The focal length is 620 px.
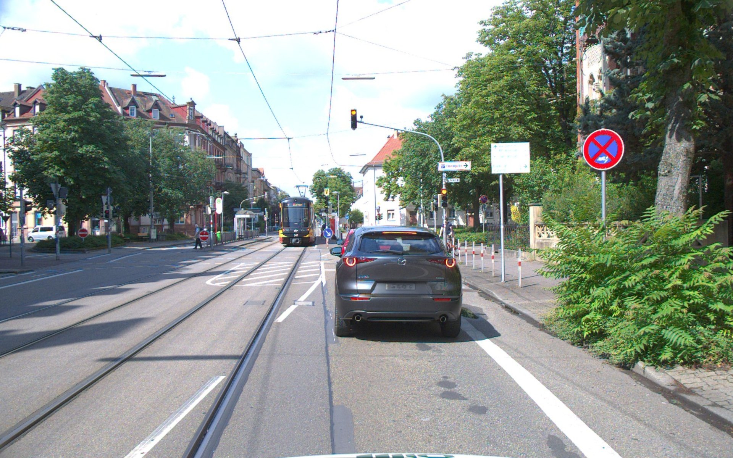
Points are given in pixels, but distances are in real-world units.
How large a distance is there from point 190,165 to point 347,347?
7069 cm

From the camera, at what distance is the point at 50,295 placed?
15.4 metres

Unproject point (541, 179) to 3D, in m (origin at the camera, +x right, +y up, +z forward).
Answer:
(6.30, 1.61, 23.02)

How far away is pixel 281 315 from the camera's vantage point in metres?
10.4

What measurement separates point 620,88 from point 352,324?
27.8ft

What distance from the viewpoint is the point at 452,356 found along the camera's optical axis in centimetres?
746

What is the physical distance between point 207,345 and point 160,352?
609 mm

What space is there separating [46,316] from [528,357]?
28.2 feet

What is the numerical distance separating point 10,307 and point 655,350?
12.4 meters

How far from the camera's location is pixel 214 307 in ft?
38.5

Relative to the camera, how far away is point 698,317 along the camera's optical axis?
279 inches

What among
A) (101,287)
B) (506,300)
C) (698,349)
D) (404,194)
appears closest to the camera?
(698,349)

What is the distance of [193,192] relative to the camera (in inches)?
2762

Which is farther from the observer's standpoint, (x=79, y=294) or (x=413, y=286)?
(x=79, y=294)

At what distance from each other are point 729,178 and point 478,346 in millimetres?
8607

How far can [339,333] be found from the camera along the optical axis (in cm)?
860

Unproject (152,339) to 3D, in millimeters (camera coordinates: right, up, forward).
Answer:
(-3055, -1507, 8546)

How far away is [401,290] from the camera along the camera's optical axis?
8.20 m

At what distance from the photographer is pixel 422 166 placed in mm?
47086

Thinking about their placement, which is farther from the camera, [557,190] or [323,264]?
[323,264]

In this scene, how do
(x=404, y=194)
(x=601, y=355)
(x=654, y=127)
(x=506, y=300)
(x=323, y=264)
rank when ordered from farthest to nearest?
1. (x=404, y=194)
2. (x=323, y=264)
3. (x=506, y=300)
4. (x=654, y=127)
5. (x=601, y=355)

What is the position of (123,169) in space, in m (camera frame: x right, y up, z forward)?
(-21.84, 4.67, 54.01)
